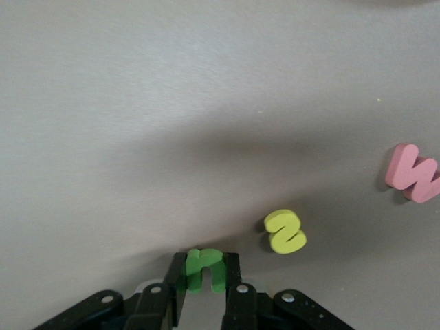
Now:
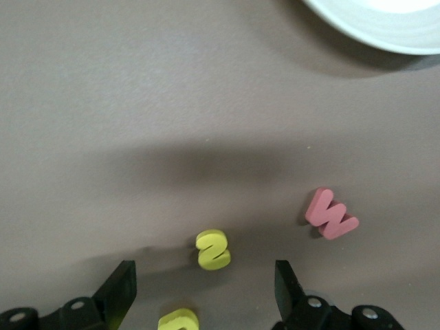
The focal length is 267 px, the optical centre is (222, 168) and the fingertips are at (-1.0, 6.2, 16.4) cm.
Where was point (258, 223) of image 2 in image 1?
[331, 196]
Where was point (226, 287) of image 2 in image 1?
[306, 269]
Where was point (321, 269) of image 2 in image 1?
[413, 239]
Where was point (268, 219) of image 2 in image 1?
[342, 190]
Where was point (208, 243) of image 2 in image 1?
[279, 224]
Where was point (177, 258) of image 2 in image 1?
[247, 245]
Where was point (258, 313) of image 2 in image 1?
[344, 295]
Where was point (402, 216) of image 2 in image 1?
out of view
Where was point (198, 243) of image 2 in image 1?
[268, 227]
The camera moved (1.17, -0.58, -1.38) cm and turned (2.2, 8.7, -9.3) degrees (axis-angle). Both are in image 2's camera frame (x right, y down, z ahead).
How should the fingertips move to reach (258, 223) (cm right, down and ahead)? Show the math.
In image 1: (331, 196)
Lens distortion: small
Corrected for the turn = (331, 196) rotated by (-2.2, -8.7, 9.3) degrees = (280, 218)
Shift in x = 280 − 258 = 22 px
Pixels from centre = 280 − 222 = 58 px
Depth = (focal length × move right − pixels from centre × move ahead) / shift = (267 × 1.17 − 58 × (-1.38)) / 22 = (312.39 − (-80.04)) / 22 = 392.43 / 22 = 17.8 cm
Right of the camera = (x − centre x) × depth / focal length = (258 − 222) × 17.8 / 267 = 2.4 cm
Down from the camera = (y − centre y) × depth / focal length = (223 − 168) × 17.8 / 267 = 3.7 cm
From the fingertips = (right, down, depth) − fingertips = (2.4, 3.7, 17.8) − (-1.0, 6.2, 16.4) = (3.4, -2.5, 1.4) cm
Is that point where the fingertips would close? no
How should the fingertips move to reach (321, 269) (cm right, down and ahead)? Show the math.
In image 1: (413, 239)
Lens distortion: small
Corrected for the turn = (413, 239) rotated by (-2.2, -8.7, 9.3) degrees = (346, 268)
Shift in x = 346 − 321 = 25 px
Pixels from centre = 346 − 222 = 124 px
Depth = (focal length × move right − pixels from centre × move ahead) / shift = (267 × 1.17 − 124 × (-1.38)) / 25 = (312.39 − (-171.12)) / 25 = 483.51 / 25 = 19.3 cm
Right of the camera = (x − centre x) × depth / focal length = (321 − 222) × 19.3 / 267 = 7.2 cm
Down from the camera = (y − centre y) × depth / focal length = (269 − 168) × 19.3 / 267 = 7.3 cm
From the fingertips = (right, down, depth) − fingertips = (7.2, 7.3, 19.3) − (-1.0, 6.2, 16.4) = (8.2, 1.1, 2.9) cm
Is that point where the fingertips would close? no
